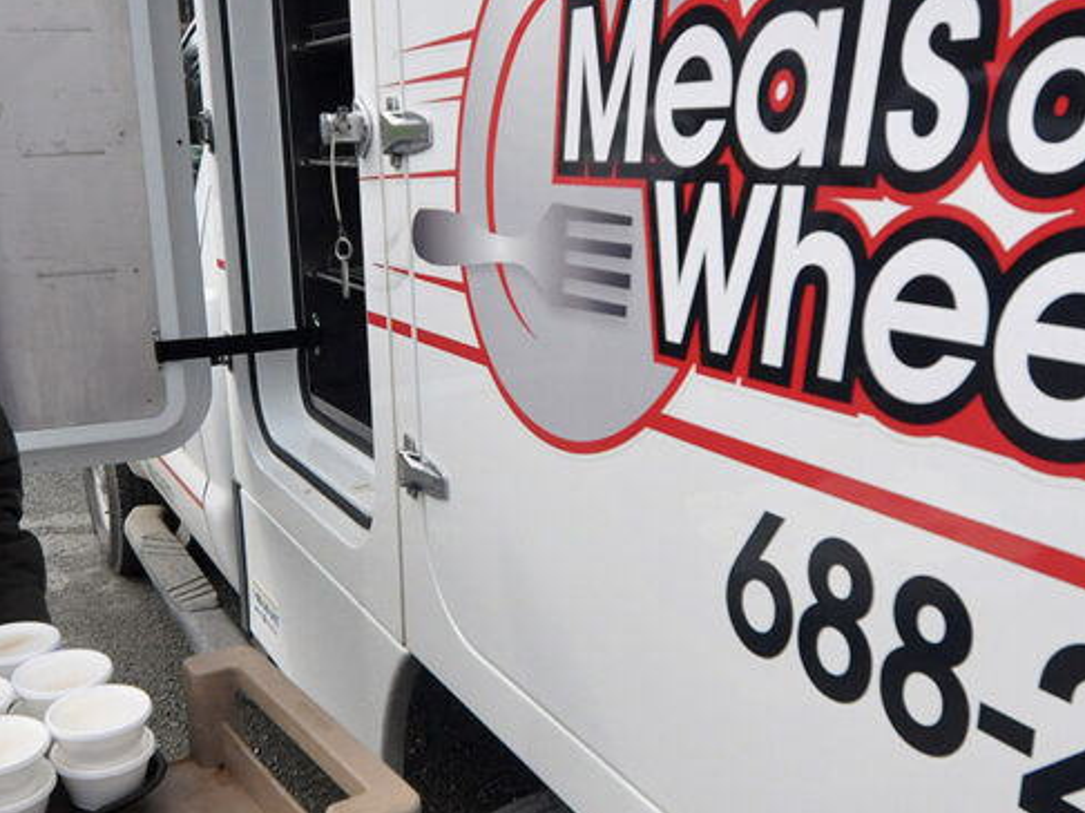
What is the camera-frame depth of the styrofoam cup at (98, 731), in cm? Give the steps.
Edges: (44, 721), (150, 721)
True size parallel to the image plane ≈ 11.4 cm
Apparent size = 150 - 44 = 106 px
Focal length ≈ 1170 px
Depth = focal length * true size / apparent size = 1170 * 11.4 / 106 = 125.8 cm
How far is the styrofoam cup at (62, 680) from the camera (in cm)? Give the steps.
Edges: (15, 708), (110, 657)
True size parallel to the image plane ≈ 12.5 cm
Apparent size = sqrt((110 - 15)^2 + (708 - 657)^2) = 108 px
Depth = focal length * true size / apparent size = 1170 * 12.5 / 108 = 135.4 cm
